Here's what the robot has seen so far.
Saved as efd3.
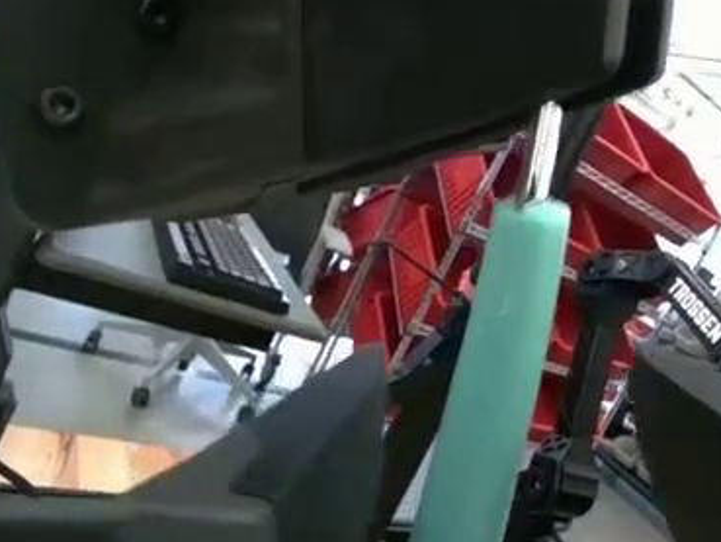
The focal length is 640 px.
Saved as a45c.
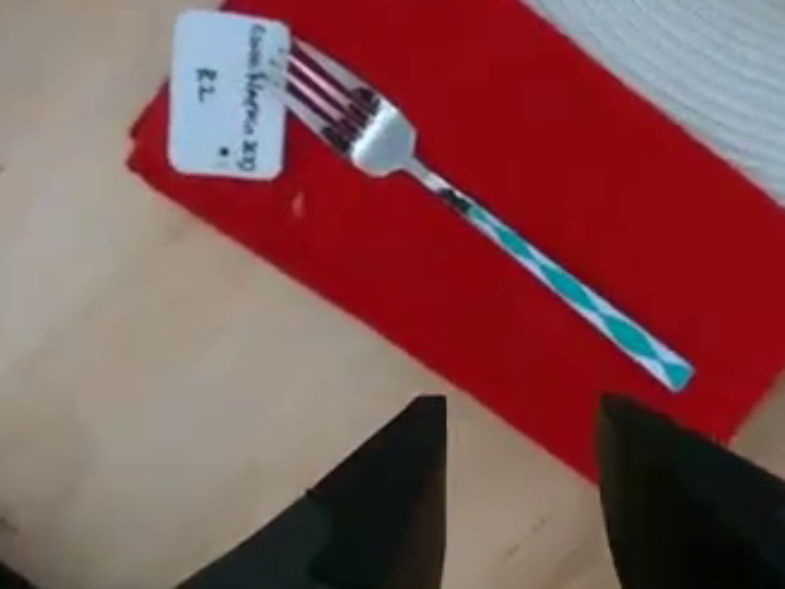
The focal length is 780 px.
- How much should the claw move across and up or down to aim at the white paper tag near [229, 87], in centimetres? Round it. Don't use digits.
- Left eight centimetres / up three centimetres
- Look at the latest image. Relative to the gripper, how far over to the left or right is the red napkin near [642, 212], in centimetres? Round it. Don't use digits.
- Right five centimetres
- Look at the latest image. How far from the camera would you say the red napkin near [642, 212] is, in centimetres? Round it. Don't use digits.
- Twenty-seven centimetres
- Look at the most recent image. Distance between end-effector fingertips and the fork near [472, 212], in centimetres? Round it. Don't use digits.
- Sixteen centimetres
